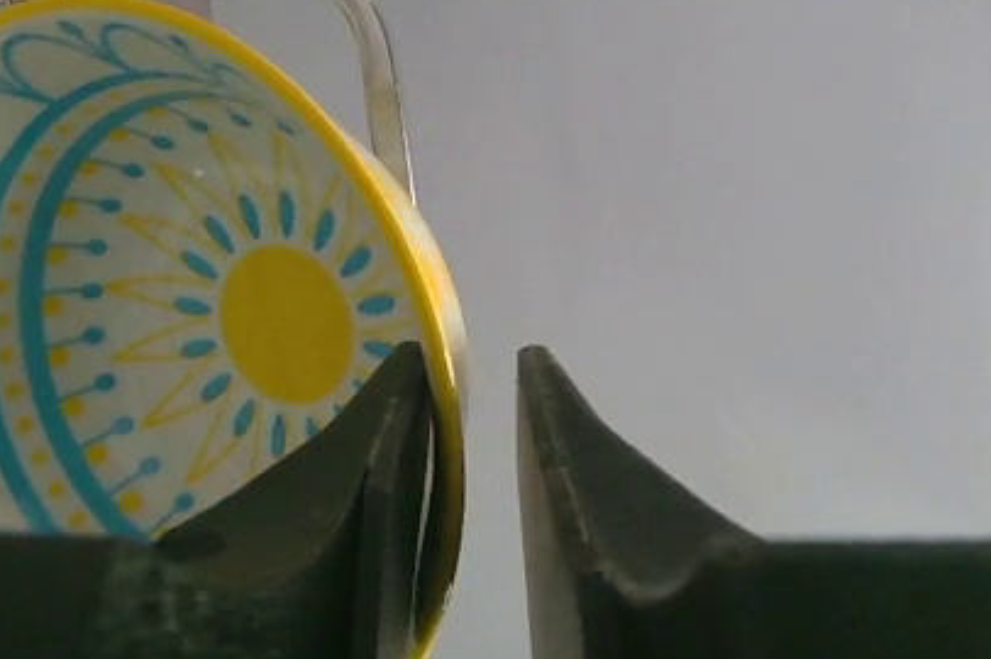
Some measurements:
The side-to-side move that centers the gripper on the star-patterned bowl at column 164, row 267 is 5.8 centimeters left.
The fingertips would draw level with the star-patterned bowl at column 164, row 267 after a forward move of 2.8 centimeters.
